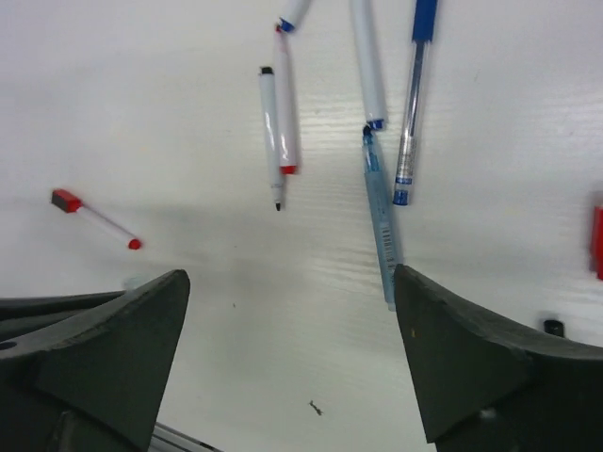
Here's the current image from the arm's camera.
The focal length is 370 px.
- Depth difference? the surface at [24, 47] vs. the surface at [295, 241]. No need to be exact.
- roughly 9 centimetres
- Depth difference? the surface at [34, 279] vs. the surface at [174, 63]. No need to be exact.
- roughly 13 centimetres
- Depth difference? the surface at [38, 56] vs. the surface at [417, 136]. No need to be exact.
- roughly 13 centimetres
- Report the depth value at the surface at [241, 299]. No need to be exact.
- roughly 27 centimetres
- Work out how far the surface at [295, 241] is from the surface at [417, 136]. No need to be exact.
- roughly 10 centimetres
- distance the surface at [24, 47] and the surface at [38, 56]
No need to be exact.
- roughly 2 centimetres
